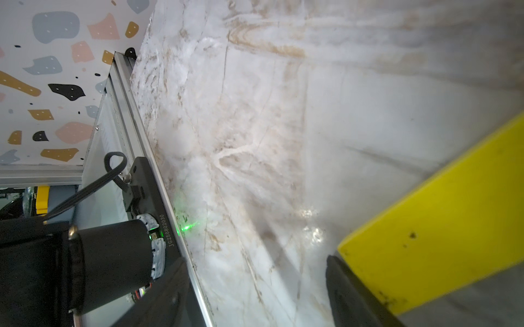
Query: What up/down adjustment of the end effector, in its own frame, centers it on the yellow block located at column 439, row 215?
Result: 0.043 metres up
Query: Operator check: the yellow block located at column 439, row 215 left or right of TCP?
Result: right
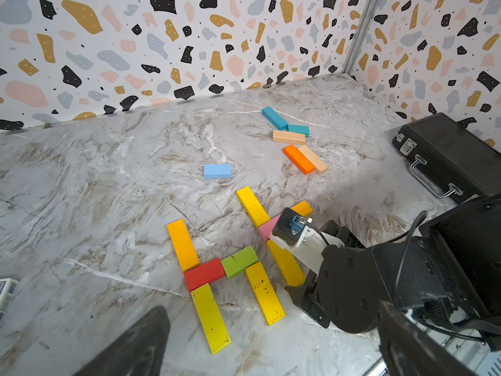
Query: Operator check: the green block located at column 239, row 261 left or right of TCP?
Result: left
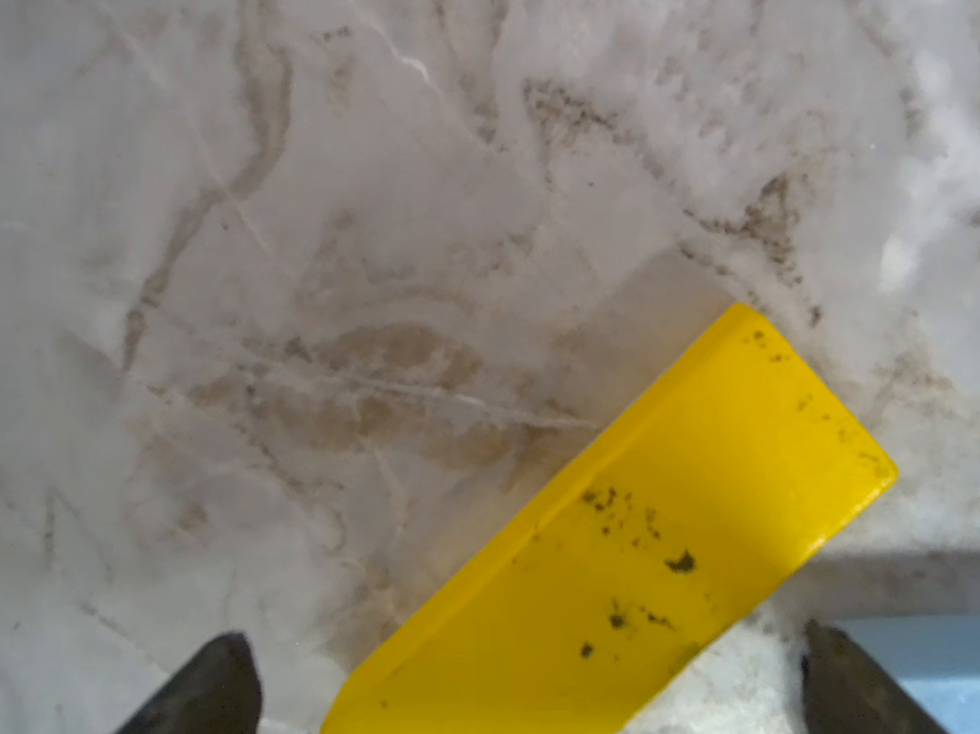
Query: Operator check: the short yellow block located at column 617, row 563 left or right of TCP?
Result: right
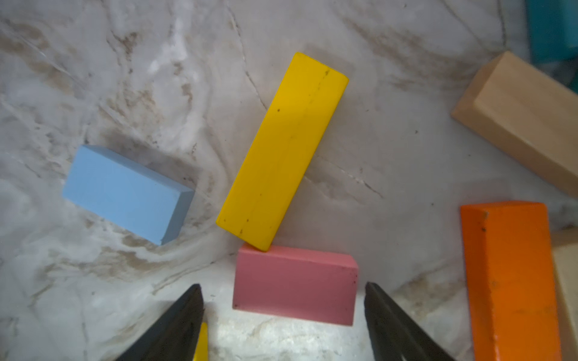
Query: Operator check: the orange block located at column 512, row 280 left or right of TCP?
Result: right
